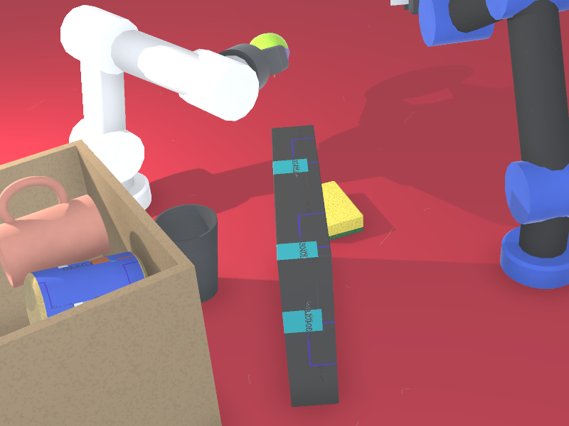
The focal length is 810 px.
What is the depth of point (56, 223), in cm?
81.0
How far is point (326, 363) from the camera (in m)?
0.834
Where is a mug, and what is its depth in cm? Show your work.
Position in the image: (49, 232)
Edges: (27, 178), (60, 265)
Apparent span = √((60 - 27)² + (265 - 178)²) = 93 px
Real span ≈ 9.6 cm
Distance = focal length · real span / apparent span = 810 · 9.6 / 93 = 83.6 cm
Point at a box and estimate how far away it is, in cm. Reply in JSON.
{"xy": [304, 268], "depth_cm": 76.3}
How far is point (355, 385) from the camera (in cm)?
88.7
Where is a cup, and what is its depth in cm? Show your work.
Position in the image: (197, 247)
Edges: (178, 205), (218, 275)
Apparent span = √((218 - 178)² + (275 - 205)²) = 81 px
Real span ≈ 10.1 cm
Distance = focal length · real span / apparent span = 810 · 10.1 / 81 = 101.0 cm
